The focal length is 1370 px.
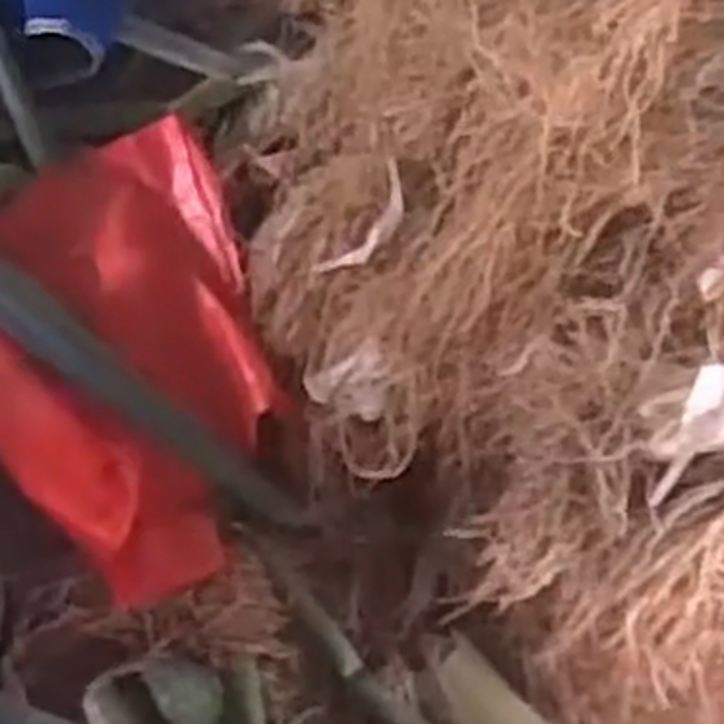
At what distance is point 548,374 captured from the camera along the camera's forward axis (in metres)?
0.568

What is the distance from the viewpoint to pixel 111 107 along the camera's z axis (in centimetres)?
81.2

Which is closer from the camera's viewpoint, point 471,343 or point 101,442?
point 471,343

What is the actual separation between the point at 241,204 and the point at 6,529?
216mm

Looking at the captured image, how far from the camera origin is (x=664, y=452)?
0.537m

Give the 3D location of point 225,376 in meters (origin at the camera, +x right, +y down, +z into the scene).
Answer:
(-0.071, 0.007, 0.710)

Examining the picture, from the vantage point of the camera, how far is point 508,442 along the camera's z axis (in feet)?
1.937

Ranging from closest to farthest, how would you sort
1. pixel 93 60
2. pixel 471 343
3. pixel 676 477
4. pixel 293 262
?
pixel 676 477, pixel 471 343, pixel 293 262, pixel 93 60

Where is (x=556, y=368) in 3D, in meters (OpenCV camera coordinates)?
(0.080, 0.002, 0.568)

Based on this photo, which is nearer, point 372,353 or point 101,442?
point 372,353

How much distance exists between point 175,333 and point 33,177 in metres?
0.141

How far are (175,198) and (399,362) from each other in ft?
0.674

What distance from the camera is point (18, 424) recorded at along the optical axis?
69.7 cm

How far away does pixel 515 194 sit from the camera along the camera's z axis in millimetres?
567

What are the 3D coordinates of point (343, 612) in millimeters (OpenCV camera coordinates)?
(-9, 123, 680)

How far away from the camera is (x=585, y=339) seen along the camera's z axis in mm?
569

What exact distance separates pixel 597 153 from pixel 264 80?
0.276 meters

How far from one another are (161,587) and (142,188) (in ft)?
0.745

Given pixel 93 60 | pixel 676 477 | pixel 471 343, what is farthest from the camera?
pixel 93 60

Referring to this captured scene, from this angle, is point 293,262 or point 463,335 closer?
point 463,335

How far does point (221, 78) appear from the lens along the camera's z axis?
784 mm

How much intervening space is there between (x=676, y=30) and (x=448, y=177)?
0.416 feet

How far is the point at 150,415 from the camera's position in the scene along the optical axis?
0.709 m
